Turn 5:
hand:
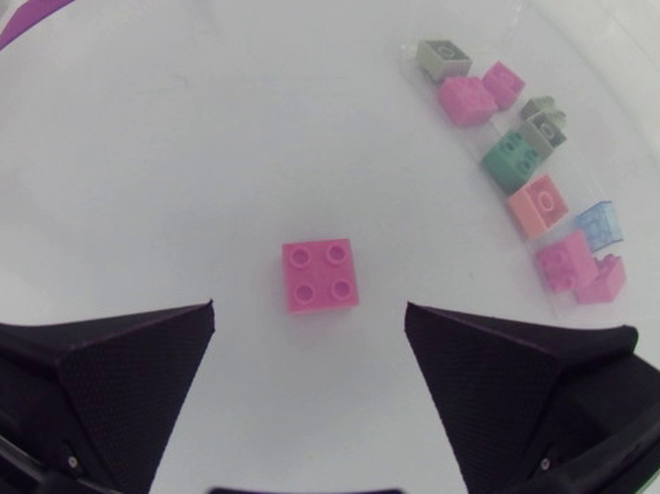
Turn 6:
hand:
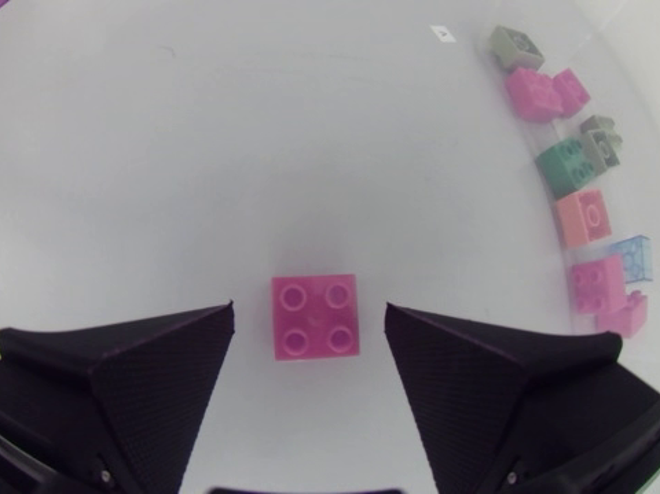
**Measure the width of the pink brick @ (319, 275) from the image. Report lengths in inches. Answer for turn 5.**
The pink brick @ (319, 275): about 1.2 in.

